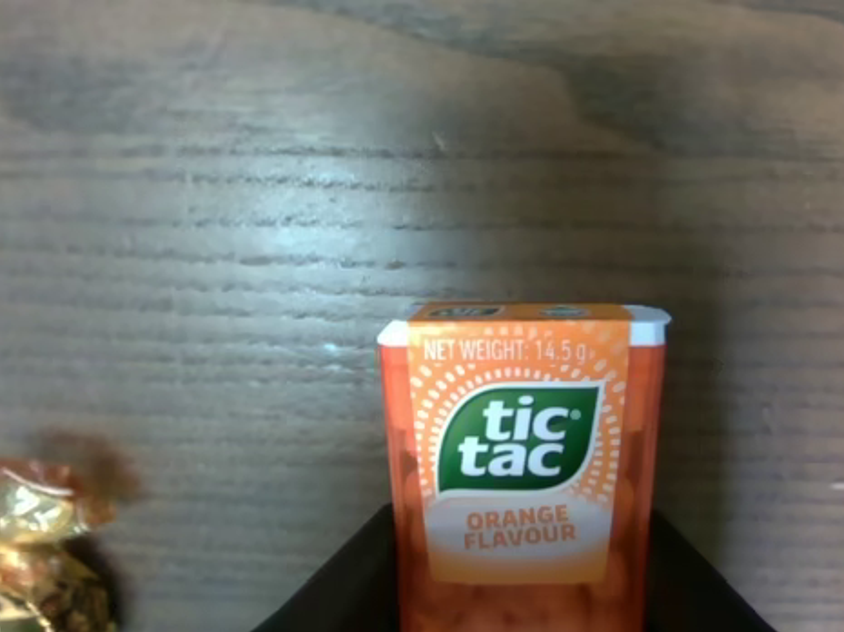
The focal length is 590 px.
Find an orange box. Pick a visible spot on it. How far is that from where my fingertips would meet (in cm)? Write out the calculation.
Where the fingertips would meet: pixel (511, 546), depth ≈ 9.6 cm
Orange box: pixel (520, 380), depth ≈ 7.1 cm
Forward = object depth − fingertip depth = 7.1 − 9.6 = -2.5 cm
Right of the fingertips ≈ 0.1 cm
Down from the fingertips ≈ -2.9 cm
Total distance = √(forward² + right² + down²) = √((-2.5)² + 0.1² + (-2.9)²) = 3.8 cm
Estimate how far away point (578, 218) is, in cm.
8.7
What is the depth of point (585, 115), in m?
0.084
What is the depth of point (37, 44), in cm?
8.0
